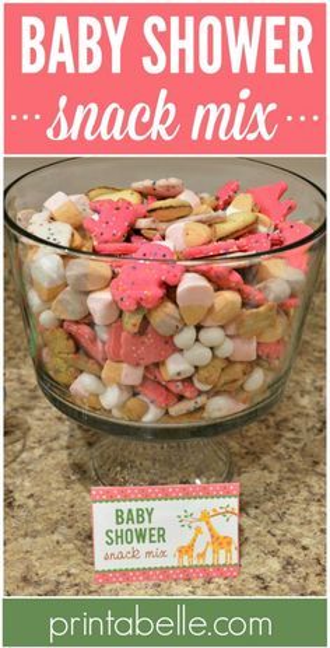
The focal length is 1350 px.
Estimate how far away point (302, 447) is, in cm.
98.3
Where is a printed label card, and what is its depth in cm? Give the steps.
Pixel: (165, 532)
Opposite edges: (94, 536), (238, 528)
Span in pixels = √((238 - 94)² + (536 - 528)²) = 144 px
Actual span ≈ 8.9 cm
Distance = focal length × actual span / span in pixels = 1350 × 8.9 / 144 = 83.4 cm
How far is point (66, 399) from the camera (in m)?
0.87
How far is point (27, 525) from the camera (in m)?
0.89
